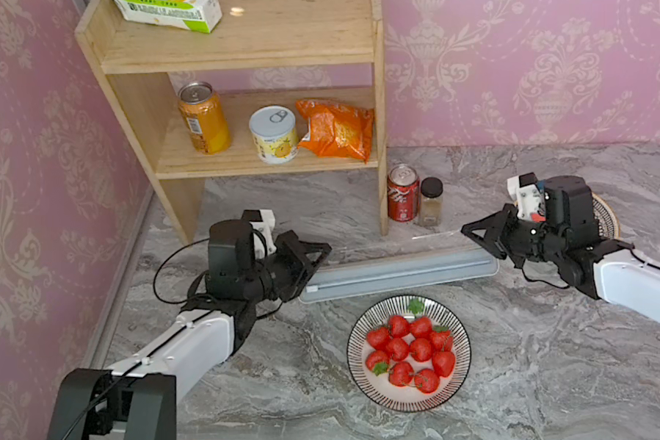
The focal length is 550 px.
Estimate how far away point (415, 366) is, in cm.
89.3
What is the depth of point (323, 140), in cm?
89.8
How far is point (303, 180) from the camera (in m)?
1.180
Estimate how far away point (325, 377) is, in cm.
90.2
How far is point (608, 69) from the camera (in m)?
1.101
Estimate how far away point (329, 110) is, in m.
0.901
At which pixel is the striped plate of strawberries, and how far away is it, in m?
(380, 390), 0.872 m
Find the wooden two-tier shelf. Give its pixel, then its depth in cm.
(135, 73), 74.1 cm
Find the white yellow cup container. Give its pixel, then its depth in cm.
(275, 131), 88.0 cm
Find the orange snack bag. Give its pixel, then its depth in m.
(333, 131), 0.900 m
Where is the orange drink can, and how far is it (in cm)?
(205, 114), 85.0 cm
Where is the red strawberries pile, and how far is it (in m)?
(420, 352), 0.893 m
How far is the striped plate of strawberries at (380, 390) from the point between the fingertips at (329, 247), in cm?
24.2
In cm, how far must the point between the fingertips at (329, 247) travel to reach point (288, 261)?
10.5
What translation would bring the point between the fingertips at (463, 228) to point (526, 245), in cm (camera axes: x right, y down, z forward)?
7.9, 2.0, -10.3
